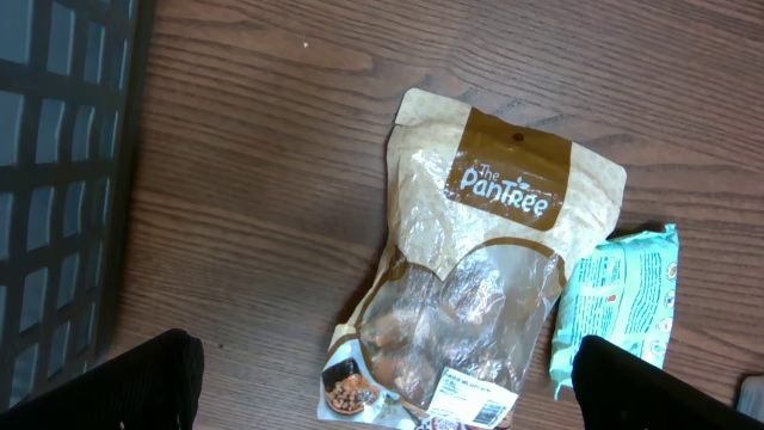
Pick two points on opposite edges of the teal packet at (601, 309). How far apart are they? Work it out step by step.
Physical span ≈ 7.7 cm
Edges: (560, 305), (672, 317)
Apparent span = √((672 - 560)² + (317 - 305)²) = 113 px
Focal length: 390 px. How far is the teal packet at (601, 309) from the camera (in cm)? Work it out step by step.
Distance = focal length · physical span / apparent span = 390 · 7.7 / 113 = 26.6 cm
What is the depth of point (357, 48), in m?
0.248
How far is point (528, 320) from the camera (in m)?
0.243
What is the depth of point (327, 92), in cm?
25.2
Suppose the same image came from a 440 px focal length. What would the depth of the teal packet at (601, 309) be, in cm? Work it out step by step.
Distance = focal length · physical span / apparent span = 440 · 7.7 / 113 = 30.0 cm
